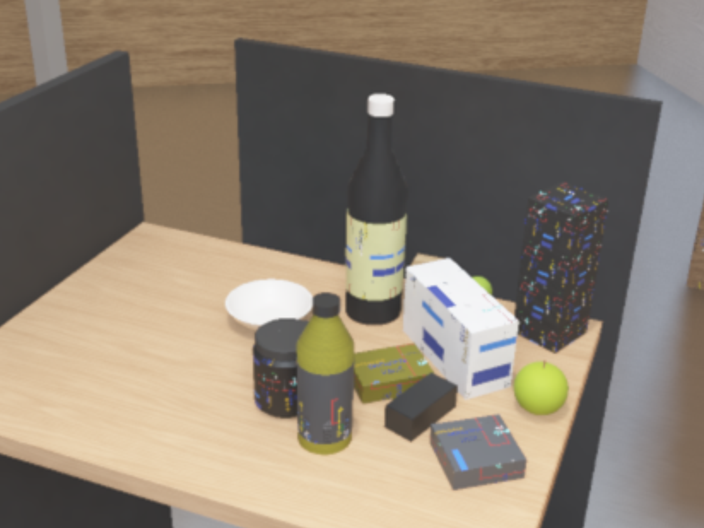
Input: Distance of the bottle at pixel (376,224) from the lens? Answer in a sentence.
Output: Judging by eye, the bottle at pixel (376,224) is 119.0 cm from the camera.
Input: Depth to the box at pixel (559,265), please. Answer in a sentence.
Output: The camera is separated from the box at pixel (559,265) by 115.9 cm.
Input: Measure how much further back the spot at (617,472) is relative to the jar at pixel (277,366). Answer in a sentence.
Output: The range offset of the spot at (617,472) beyond the jar at pixel (277,366) is 115.5 cm.
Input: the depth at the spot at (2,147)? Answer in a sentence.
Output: The estimated depth of the spot at (2,147) from the camera is 118.7 cm.
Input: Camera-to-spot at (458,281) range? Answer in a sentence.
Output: In camera coordinates, the spot at (458,281) has a depth of 118.0 cm.
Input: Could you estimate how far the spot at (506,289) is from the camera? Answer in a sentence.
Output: Seen from the camera, the spot at (506,289) lies at a depth of 170.6 cm.
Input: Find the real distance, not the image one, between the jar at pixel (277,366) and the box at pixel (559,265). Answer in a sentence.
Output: distance from the jar at pixel (277,366) to the box at pixel (559,265) is roughly 36.9 cm
